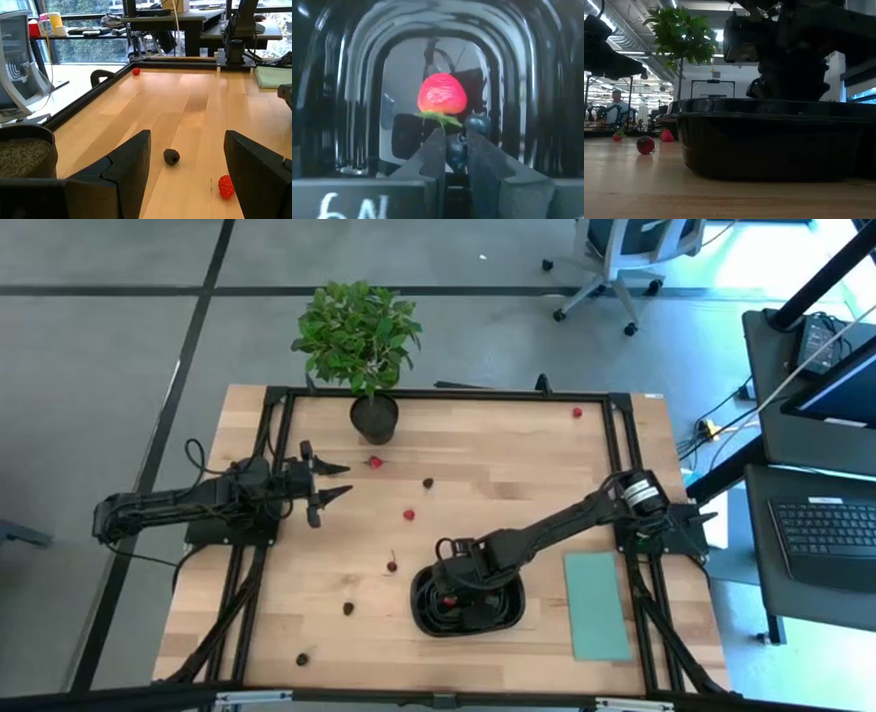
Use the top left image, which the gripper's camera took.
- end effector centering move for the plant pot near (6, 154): left by 197 millimeters, down by 83 millimeters
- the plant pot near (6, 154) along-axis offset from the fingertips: 110 millimeters
